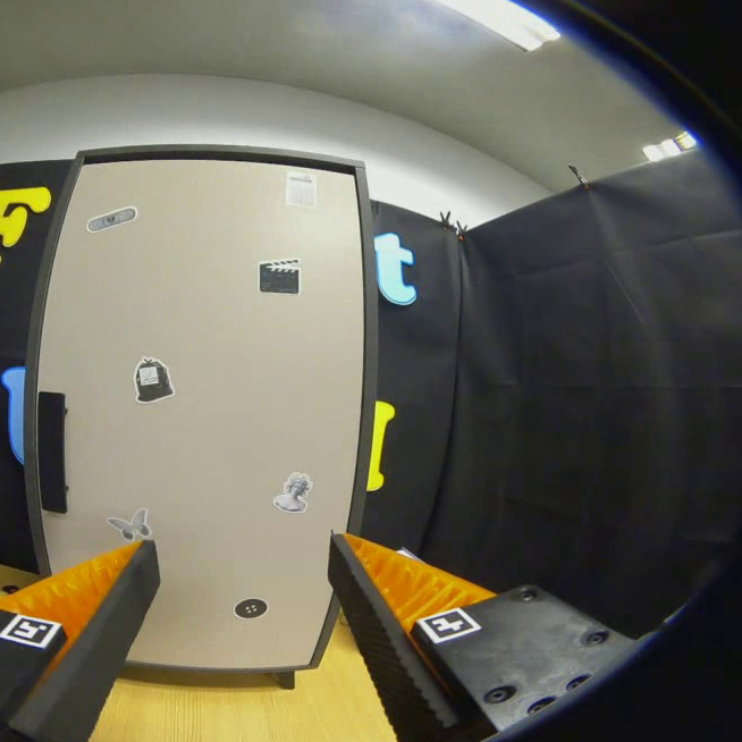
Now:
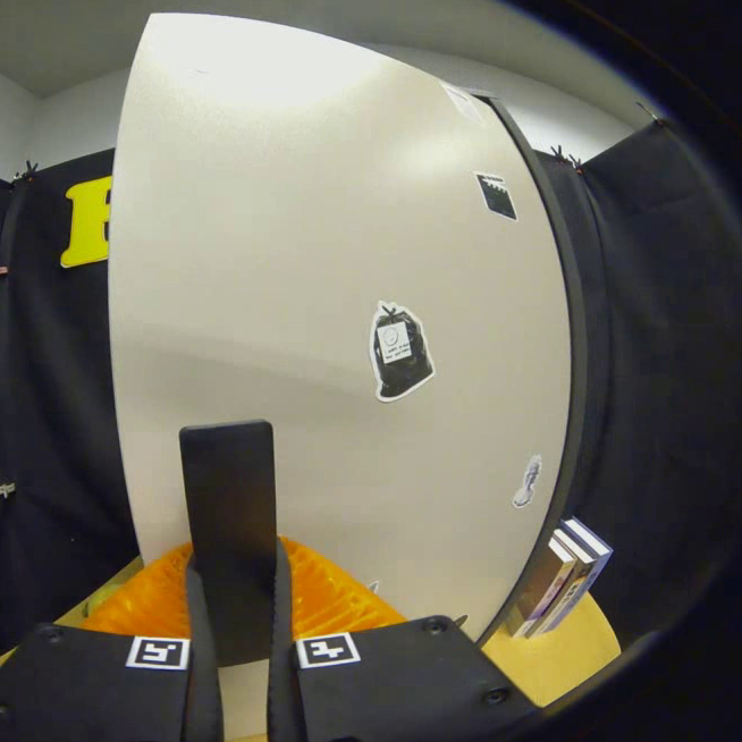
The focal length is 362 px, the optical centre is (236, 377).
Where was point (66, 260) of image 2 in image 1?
out of view
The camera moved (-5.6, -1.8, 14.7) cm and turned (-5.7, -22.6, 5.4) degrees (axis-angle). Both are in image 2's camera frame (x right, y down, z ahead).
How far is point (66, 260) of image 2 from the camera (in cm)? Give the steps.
Same point in image 1: out of view, so can't triangulate
Depth ≈ 78.4 cm
